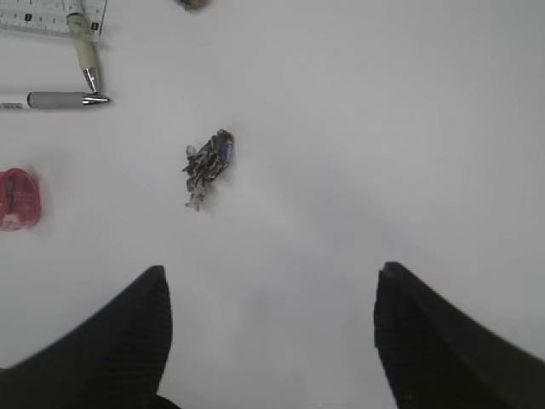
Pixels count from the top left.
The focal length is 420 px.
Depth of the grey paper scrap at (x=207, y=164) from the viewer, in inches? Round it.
It's about 11 in away.
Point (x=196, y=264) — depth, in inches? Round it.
It's about 11 in away.
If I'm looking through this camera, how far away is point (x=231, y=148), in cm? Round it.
Its depth is about 28 cm.
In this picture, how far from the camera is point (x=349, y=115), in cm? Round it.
Estimated at 28 cm.
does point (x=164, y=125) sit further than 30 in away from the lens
no
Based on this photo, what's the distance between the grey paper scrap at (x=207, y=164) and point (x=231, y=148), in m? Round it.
Best guess: 0.02 m.
